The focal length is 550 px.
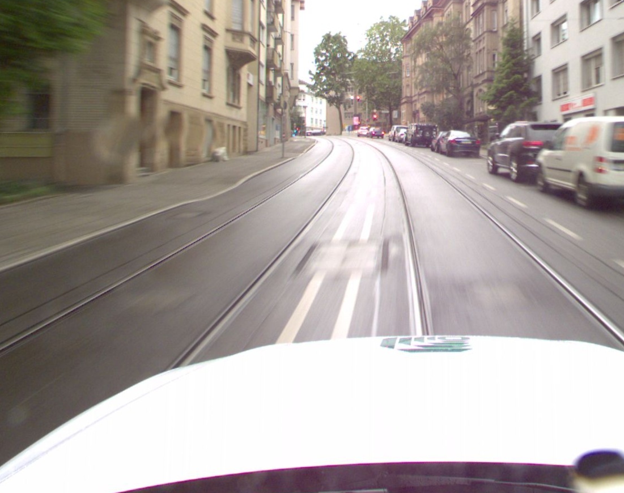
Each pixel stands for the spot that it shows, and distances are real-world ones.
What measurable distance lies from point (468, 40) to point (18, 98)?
146ft

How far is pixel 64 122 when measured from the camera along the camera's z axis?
58.0 ft

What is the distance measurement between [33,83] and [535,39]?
103 ft

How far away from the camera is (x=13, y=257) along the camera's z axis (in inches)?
320

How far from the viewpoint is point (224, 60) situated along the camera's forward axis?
88.1 ft

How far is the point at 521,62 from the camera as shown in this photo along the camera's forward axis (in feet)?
112

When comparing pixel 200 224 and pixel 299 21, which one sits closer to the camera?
pixel 200 224

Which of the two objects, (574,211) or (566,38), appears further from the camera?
(566,38)

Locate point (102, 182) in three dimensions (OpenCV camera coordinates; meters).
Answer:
(-6.04, -1.99, 17.77)

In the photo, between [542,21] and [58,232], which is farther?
[542,21]

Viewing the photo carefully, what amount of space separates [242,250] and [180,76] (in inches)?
613

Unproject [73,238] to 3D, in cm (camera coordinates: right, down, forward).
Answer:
(-348, -21, 927)

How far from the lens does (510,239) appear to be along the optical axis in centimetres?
755

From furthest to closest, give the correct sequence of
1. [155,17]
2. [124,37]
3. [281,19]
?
[281,19]
[155,17]
[124,37]

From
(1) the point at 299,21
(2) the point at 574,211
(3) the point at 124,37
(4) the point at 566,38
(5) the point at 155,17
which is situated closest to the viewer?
(2) the point at 574,211

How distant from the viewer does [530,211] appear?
32.4 feet

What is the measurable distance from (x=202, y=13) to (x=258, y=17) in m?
11.8

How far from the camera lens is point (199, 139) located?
23.8 metres

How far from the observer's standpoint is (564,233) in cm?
774

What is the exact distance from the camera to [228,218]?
10.8 metres

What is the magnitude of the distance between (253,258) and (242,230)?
217cm

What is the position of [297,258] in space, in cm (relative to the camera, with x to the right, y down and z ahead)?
(-14, 12, 721)

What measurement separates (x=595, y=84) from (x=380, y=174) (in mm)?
15129
